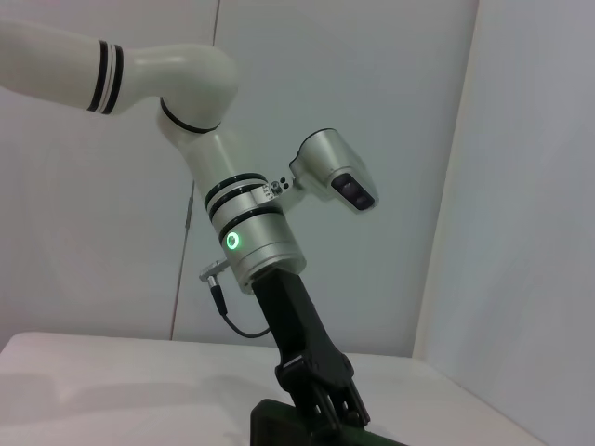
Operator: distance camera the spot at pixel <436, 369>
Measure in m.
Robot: Its depth is about 0.795 meters.
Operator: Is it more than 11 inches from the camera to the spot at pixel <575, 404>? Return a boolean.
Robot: true
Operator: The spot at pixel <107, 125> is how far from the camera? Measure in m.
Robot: I'd say 0.705 meters.
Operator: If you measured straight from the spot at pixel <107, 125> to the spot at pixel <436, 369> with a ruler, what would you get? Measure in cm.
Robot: roughly 54.8 centimeters
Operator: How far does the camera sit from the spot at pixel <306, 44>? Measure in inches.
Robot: Around 30.0 inches.
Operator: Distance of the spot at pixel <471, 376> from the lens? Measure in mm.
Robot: Maybe 725 millimeters.
